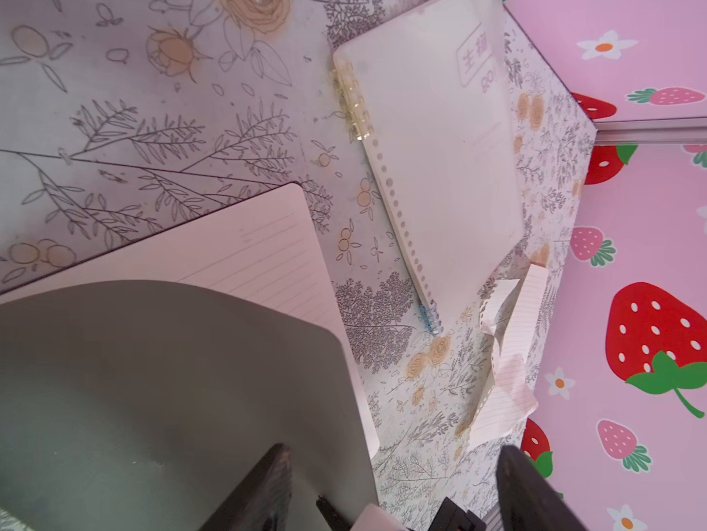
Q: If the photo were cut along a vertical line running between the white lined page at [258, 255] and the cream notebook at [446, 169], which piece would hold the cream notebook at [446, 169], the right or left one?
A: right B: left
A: A
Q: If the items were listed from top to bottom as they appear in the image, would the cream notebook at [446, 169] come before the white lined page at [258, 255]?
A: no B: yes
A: B
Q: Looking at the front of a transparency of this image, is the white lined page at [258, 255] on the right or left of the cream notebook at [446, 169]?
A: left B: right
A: A
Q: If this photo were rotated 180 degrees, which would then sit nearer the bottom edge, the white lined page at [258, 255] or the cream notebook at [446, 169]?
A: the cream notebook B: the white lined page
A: A
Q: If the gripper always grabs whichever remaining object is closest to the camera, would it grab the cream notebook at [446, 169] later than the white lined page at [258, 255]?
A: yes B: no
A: A
